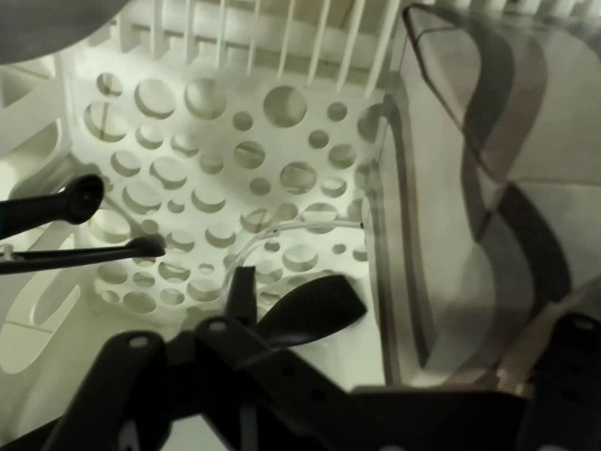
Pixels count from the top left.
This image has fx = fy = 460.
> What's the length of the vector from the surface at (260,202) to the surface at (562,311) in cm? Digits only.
21
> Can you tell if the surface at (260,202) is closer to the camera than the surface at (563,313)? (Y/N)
N
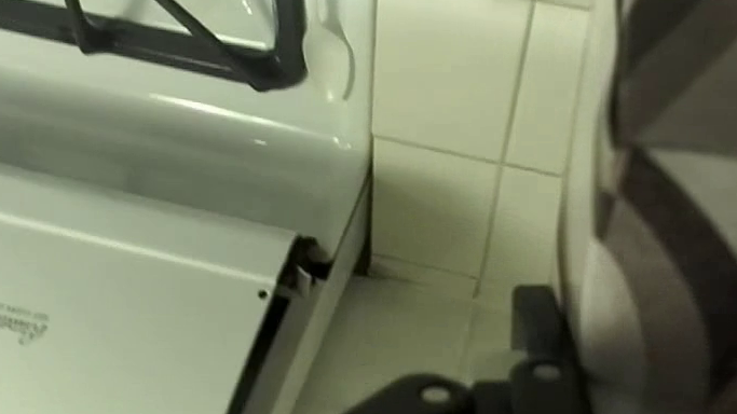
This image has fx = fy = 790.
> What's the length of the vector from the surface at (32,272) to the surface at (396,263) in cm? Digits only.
25
